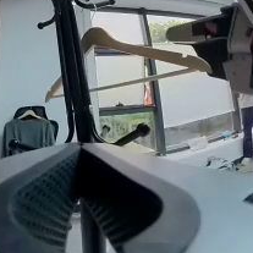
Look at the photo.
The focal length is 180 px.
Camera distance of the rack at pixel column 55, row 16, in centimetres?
33.7 cm
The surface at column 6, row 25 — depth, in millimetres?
1542 mm
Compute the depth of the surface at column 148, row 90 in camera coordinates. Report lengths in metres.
2.719 m
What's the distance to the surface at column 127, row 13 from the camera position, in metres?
2.472 m
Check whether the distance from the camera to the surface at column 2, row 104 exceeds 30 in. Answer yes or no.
Yes
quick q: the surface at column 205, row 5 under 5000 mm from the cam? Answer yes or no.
Yes
